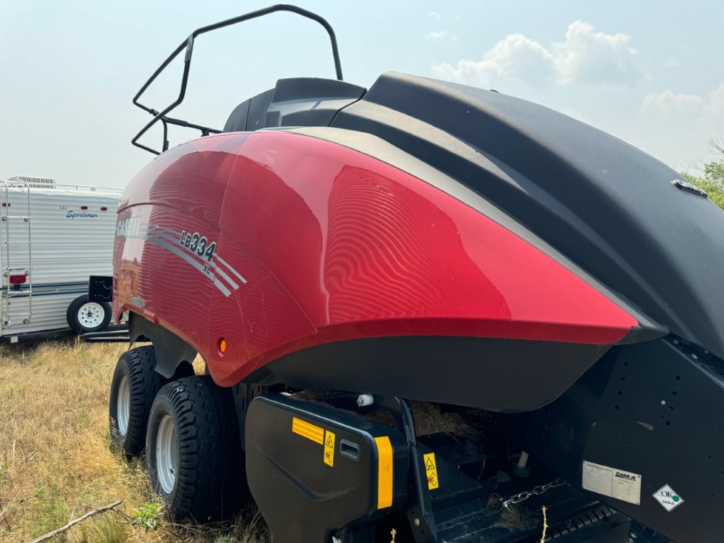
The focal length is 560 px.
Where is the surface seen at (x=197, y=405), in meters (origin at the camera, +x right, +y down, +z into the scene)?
(-0.85, 0.69, 2.88)

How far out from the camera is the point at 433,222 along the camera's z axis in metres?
1.74

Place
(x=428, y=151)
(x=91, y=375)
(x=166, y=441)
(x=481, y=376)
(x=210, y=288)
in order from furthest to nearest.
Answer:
(x=91, y=375)
(x=166, y=441)
(x=210, y=288)
(x=428, y=151)
(x=481, y=376)

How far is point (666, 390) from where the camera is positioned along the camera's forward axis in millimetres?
1590

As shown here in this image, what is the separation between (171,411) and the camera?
2.98 meters

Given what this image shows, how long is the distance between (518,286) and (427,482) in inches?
28.7

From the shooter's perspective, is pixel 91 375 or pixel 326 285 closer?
pixel 326 285

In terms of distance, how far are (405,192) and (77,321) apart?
8991mm

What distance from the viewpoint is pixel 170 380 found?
3869mm

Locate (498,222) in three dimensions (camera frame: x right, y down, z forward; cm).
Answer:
(42, -15, 174)

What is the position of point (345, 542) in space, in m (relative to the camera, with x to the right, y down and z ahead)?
(-0.05, 0.89, 1.83)

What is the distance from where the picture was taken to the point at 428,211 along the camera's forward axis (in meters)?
1.76

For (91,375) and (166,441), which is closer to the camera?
(166,441)

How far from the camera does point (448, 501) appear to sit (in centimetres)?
194

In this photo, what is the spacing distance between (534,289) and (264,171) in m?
1.25

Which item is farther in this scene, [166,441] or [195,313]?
[166,441]

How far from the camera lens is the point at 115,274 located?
14.3 ft

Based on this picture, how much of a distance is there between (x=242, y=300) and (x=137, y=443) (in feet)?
7.04

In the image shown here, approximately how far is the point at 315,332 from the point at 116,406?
3069 millimetres

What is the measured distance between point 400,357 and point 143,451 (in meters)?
2.88

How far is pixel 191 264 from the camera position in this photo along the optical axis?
109 inches

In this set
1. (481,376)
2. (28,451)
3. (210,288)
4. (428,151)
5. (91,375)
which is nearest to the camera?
(481,376)

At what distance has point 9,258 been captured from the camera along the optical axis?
8.52m
